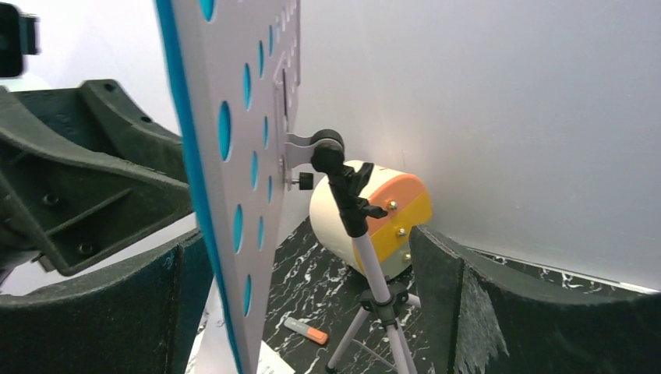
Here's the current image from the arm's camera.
distance from fingertips to the black leg joint at <387, 309>:
296 mm
